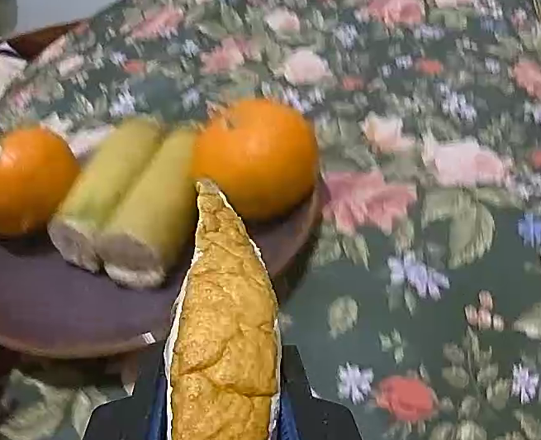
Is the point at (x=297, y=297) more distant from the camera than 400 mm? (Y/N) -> N
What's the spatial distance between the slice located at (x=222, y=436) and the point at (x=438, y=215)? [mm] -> about 186 mm
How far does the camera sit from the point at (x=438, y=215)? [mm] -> about 243 mm
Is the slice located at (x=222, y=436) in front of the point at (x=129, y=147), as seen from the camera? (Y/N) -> Y
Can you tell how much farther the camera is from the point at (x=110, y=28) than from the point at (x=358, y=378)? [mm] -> about 362 mm
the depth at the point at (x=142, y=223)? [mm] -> about 220 mm
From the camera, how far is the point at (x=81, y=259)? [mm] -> about 241 mm
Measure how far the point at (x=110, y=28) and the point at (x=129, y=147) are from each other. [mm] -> about 339 mm
